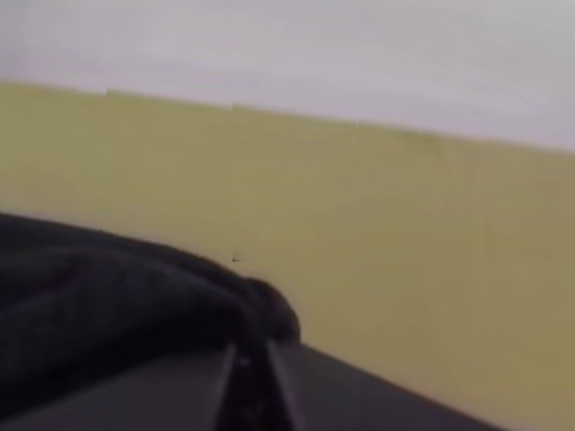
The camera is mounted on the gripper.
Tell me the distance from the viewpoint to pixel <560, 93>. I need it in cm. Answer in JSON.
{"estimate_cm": 83.4}
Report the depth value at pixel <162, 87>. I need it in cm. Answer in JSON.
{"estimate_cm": 73.4}
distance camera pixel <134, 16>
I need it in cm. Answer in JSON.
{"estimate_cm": 64.5}
